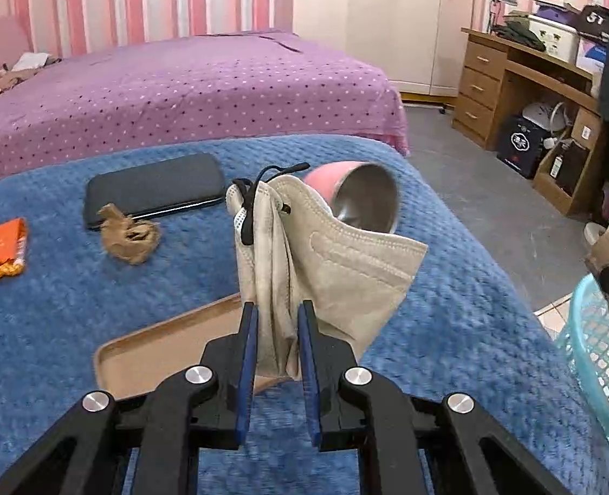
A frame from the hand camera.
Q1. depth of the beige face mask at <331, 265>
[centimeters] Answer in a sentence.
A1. The distance from the camera to the beige face mask at <331, 265> is 12.6 centimeters.

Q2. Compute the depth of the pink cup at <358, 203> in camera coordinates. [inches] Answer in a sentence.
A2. The depth of the pink cup at <358, 203> is 12.0 inches.

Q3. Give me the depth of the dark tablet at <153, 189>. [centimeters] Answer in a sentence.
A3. The dark tablet at <153, 189> appears at a camera distance of 31.5 centimeters.

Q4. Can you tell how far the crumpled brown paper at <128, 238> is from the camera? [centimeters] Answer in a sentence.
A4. The crumpled brown paper at <128, 238> lies at roughly 24.7 centimeters from the camera.

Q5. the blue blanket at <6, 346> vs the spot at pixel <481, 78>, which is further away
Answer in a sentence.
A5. Comparing how far the blue blanket at <6, 346> and the spot at pixel <481, 78> are from the camera, the farther is the spot at pixel <481, 78>.

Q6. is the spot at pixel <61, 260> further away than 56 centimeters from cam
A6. No

